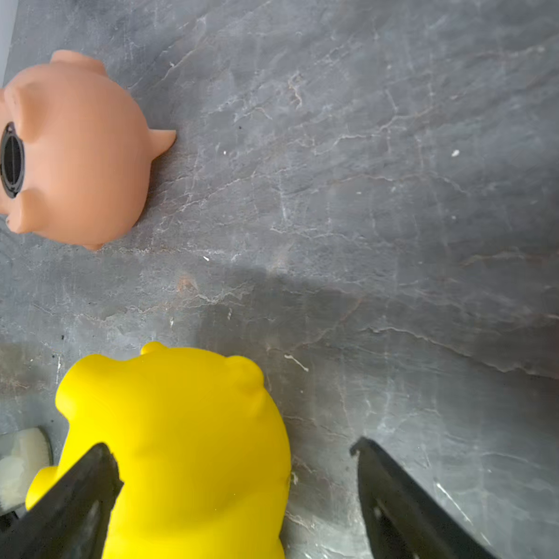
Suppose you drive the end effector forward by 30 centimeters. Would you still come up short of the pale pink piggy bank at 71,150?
no

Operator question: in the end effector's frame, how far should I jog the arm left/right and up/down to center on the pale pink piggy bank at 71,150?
9.7 centimeters to the left; 6.8 centimeters up

